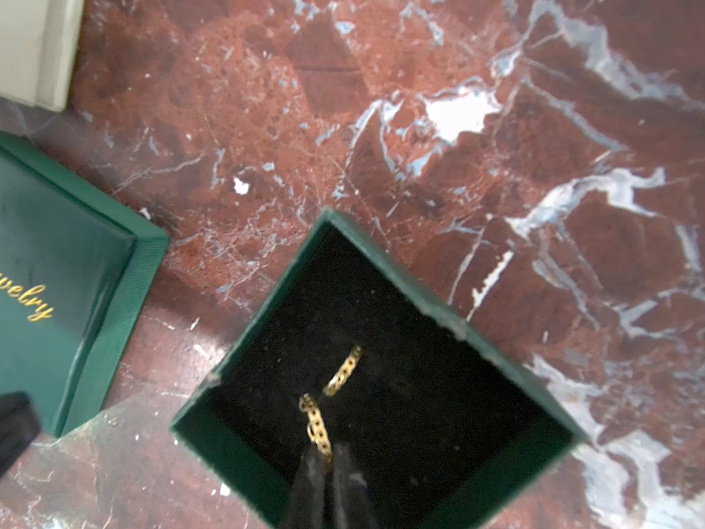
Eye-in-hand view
I want to know how far point 695,338 is from point 634,128. I need it in cm. Answer in JSON. -> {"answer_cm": 6.1}
I'm wondering how far point 586,192 is from the open green box at 223,456. I need it in cm. Answer in JSON. -> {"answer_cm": 13.7}
What's the distance to the open green box at 223,456 from the camera position? I need it in cm. Answer in JSON. -> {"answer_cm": 10.1}
Looking at this photo, what's the depth of point 634,128? I need it in cm. Answer in JSON. -> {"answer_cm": 10.5}
Estimate how far point 24,5 lies from point 371,499 in the physical scene. I need it in cm. Answer in JSON. -> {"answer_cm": 19.2}
Distance of point 371,499 from the lens? I need it in cm. Answer in JSON. -> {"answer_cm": 11.3}
What's the distance from my viewpoint to point 678,275? I need it in cm. Answer in JSON. -> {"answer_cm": 10.7}
Estimate the distance from the camera to point 592,260. I need it in cm. Answer in JSON. -> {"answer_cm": 10.9}
